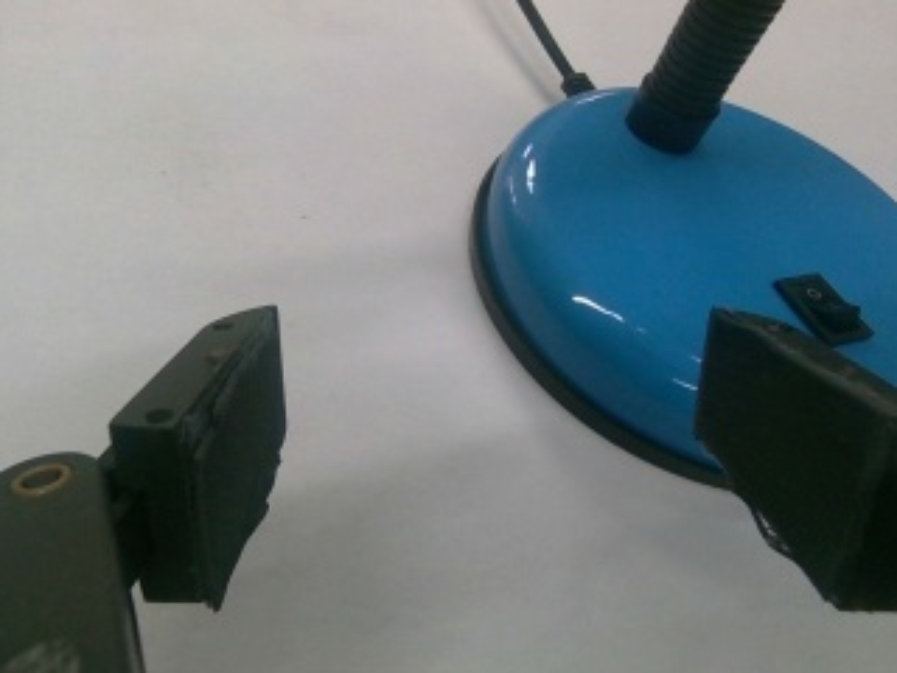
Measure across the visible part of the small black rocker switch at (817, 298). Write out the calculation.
Actual span: about 2.0 cm
Edge pixels: (798, 276), (853, 340)
Span in the image = sqrt((853 - 798)^2 + (340 - 276)^2) = 84 px
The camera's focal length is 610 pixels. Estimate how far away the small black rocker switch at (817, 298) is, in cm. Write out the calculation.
Distance from the camera = focal length * actual span / span in the image = 610 * 2.0 / 84 = 14.5 cm
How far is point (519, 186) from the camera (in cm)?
16.2
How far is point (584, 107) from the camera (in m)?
0.187
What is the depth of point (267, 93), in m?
0.207
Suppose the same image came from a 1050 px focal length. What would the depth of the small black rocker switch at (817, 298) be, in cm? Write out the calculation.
Distance from the camera = focal length * actual span / span in the image = 1050 * 2.0 / 84 = 25.0 cm
